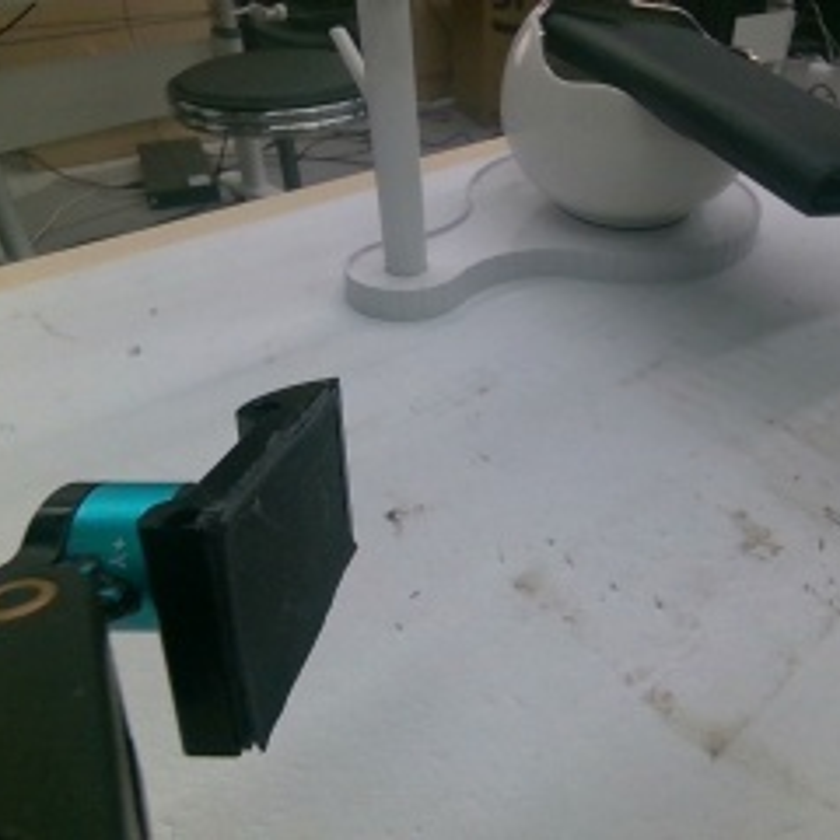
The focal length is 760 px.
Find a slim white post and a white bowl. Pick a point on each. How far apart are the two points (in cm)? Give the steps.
Slim white post: pixel (390, 85), depth ≈ 30.5 cm
White bowl: pixel (603, 159), depth ≈ 35.7 cm
Difference across the image ≈ 9.1 cm
Depth difference = 35.7 − 30.5 = 5.2 cm
Total distance = √(difference across the image² + depth difference²) = √(9.1² + 5.2²) = 10.5 cm
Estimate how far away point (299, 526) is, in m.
0.090
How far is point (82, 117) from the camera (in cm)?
160.0
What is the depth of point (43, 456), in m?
0.265
